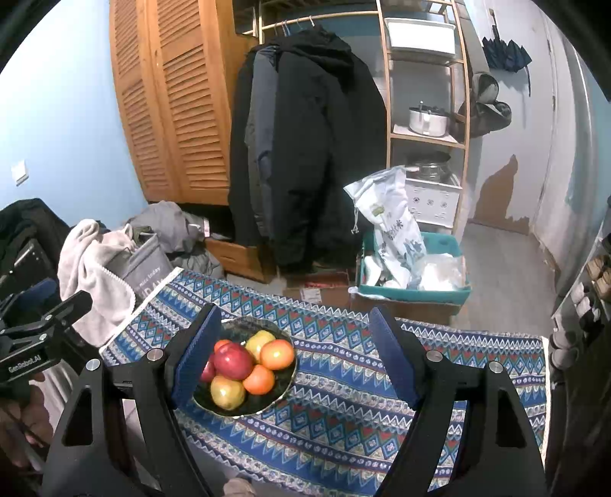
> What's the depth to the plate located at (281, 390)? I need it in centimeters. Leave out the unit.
37.9
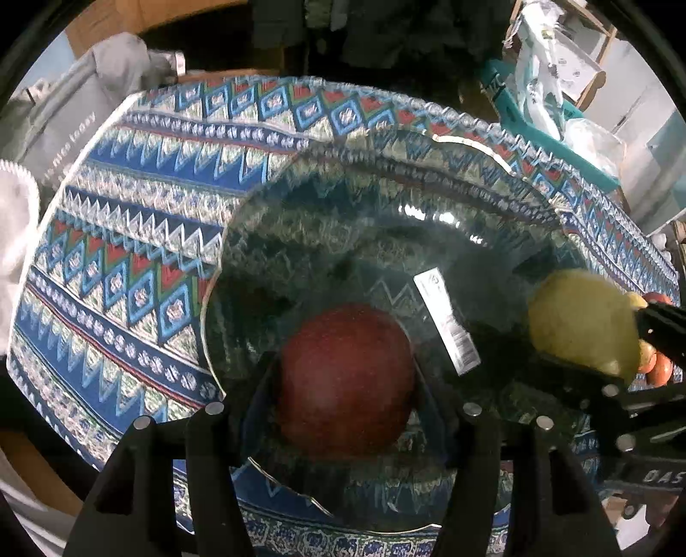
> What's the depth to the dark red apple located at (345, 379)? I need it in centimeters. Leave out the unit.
8.5
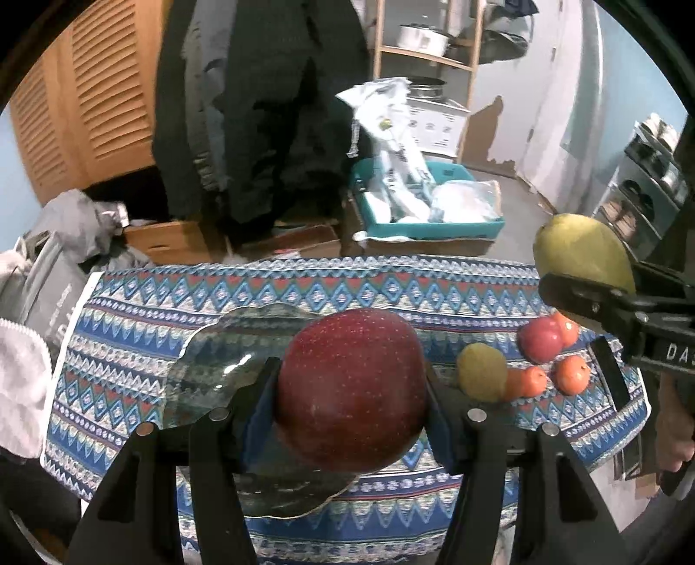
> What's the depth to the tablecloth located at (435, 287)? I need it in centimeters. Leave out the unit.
38.4
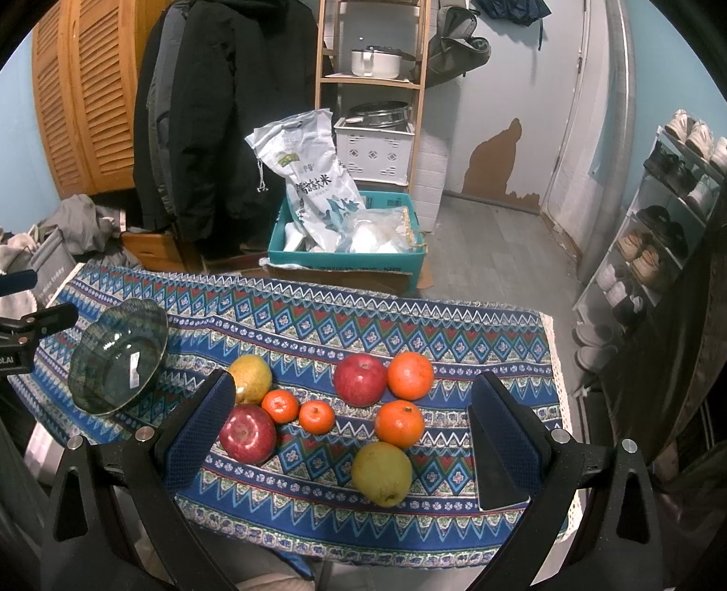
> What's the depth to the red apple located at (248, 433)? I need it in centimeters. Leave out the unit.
27.5
